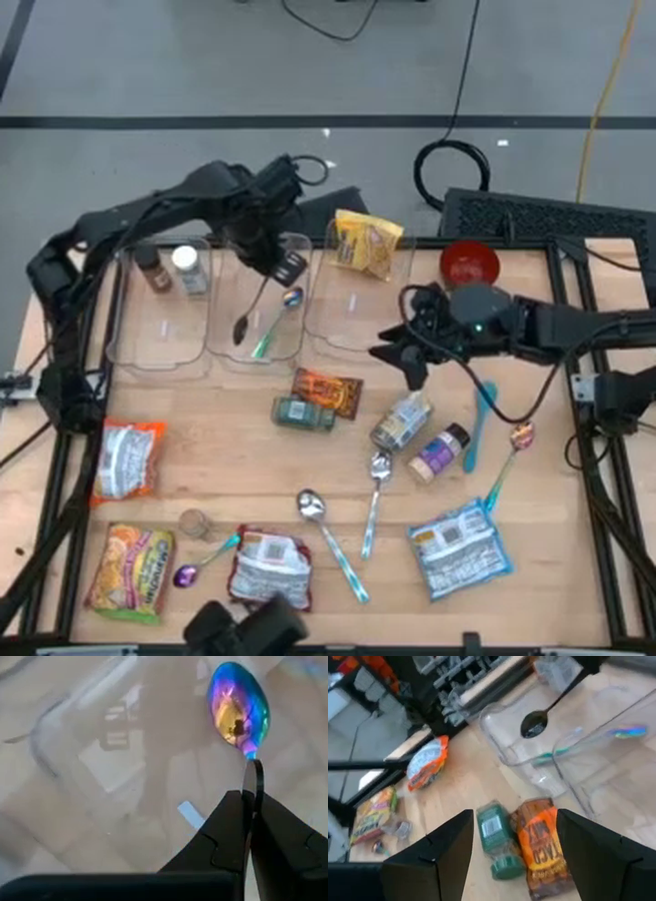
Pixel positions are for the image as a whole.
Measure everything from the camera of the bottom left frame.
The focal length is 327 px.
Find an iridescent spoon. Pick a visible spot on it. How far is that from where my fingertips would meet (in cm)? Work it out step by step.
Where the fingertips would meet: pixel (242, 801), depth ~ 11.0 cm
Iridescent spoon: pixel (238, 708), depth ~ 18.2 cm
Ahead = object depth - fingertip depth = 18.2 - 11.0 = 7.2 cm
Right of the fingertips ~ 0.5 cm
Down from the fingertips ~ -3.9 cm
Straight-line distance = sqrt(ahead**2 + right**2 + down**2) = sqrt(7.2**2 + 0.5**2 + (-3.9)**2) = 8.2 cm
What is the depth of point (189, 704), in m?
0.20
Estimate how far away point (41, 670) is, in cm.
18.4
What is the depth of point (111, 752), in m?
0.20
